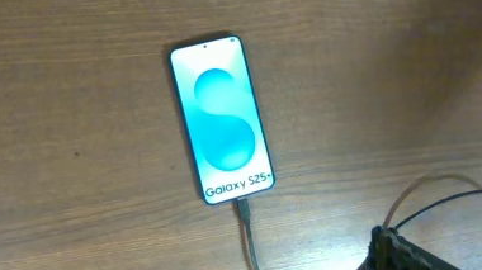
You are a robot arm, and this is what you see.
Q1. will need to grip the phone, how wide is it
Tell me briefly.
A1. Looks like 0.074 m.

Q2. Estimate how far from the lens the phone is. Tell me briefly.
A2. The depth is 0.406 m.

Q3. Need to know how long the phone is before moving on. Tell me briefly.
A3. I'd say 0.157 m.

